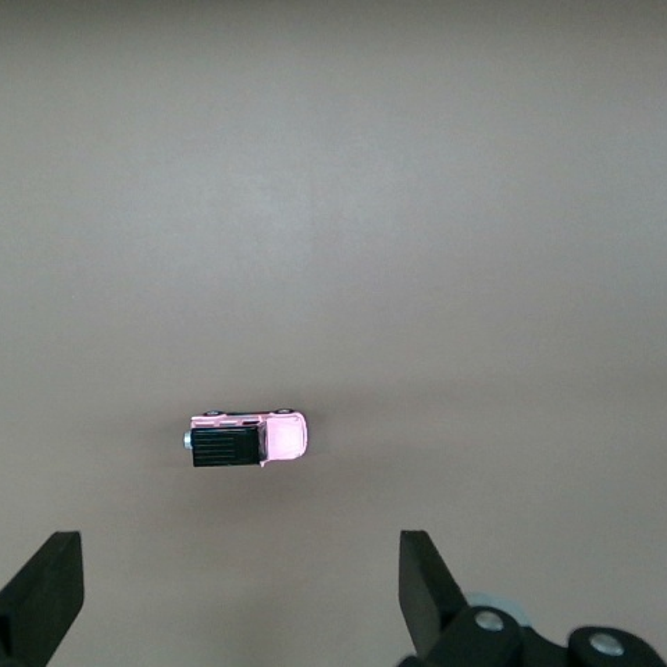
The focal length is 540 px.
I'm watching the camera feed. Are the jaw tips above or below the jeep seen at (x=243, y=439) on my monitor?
below
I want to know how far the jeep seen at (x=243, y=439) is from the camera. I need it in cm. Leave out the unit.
56
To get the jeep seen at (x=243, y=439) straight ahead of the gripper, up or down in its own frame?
down
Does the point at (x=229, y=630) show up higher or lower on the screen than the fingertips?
lower
